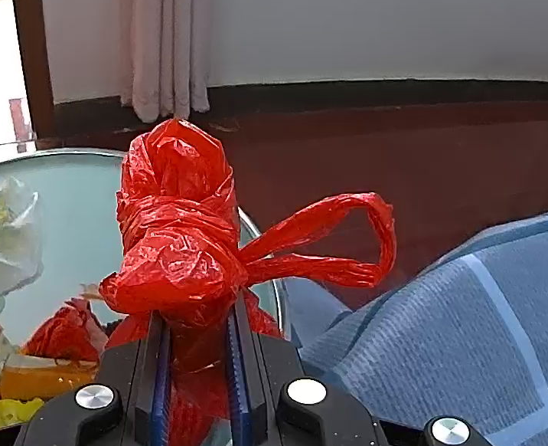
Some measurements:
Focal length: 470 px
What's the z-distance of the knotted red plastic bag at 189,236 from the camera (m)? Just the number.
0.117
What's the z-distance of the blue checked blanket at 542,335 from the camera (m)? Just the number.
0.217
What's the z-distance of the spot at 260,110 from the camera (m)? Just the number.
1.390
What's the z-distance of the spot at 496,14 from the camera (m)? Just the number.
1.479
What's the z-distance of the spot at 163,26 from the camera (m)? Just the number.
0.953
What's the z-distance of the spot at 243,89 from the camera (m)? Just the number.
1.314
